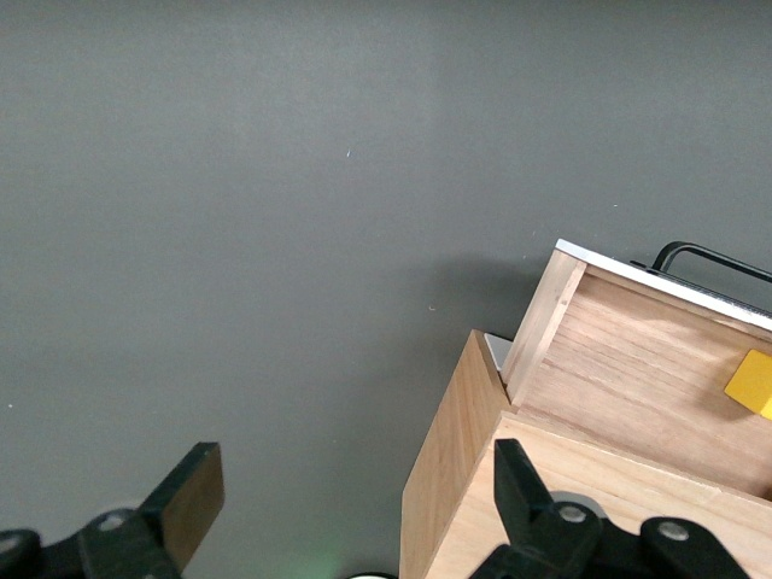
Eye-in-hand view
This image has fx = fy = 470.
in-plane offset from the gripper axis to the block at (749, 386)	33 centimetres to the right; 4 centimetres down
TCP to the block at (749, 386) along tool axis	25 centimetres
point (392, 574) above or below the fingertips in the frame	below
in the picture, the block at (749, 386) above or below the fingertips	above
